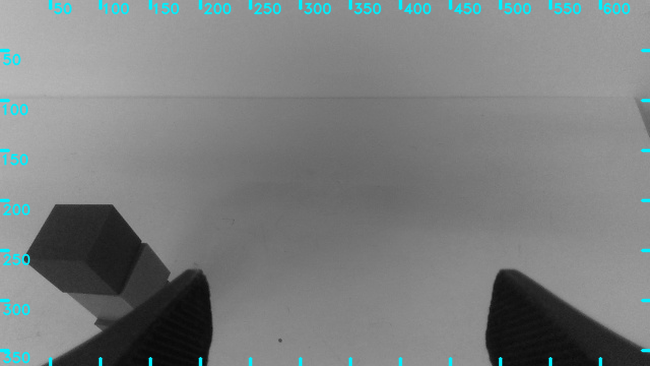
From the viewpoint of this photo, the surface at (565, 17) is 49.8cm away.
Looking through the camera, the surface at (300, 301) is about 44.0cm away.
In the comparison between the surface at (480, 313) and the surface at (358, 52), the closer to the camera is the surface at (480, 313).
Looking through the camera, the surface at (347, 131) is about 59.1cm away.
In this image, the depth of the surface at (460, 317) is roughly 40.9cm.
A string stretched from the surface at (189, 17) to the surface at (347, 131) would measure 24.3cm.
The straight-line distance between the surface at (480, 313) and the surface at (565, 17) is 33.1cm.
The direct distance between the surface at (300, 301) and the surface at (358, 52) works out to 31.5cm.
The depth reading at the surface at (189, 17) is 57.5cm.
